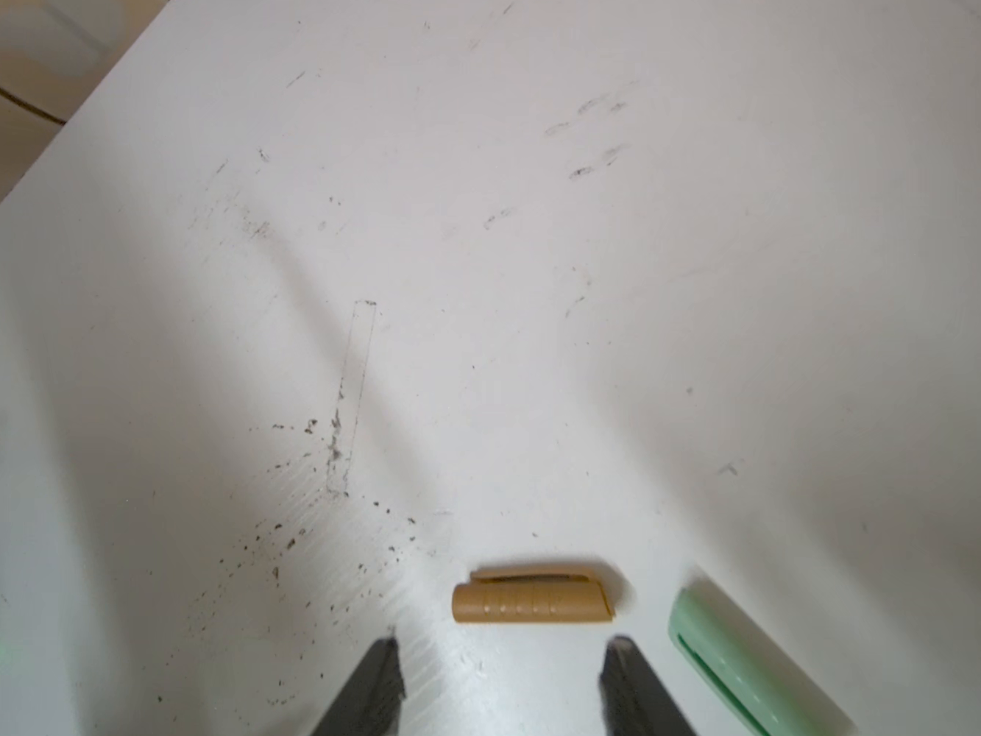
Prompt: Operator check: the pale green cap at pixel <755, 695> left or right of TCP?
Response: right

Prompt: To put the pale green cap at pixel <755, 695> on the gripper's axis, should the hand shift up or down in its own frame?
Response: down

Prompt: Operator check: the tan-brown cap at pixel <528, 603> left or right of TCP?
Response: right

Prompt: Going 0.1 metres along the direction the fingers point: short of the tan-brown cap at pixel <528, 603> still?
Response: no

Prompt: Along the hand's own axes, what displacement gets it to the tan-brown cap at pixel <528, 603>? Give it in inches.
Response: right: 0.5 inches, then down: 2.2 inches, then forward: 2.4 inches

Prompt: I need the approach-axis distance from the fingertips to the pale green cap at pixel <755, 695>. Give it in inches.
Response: 1.2 inches

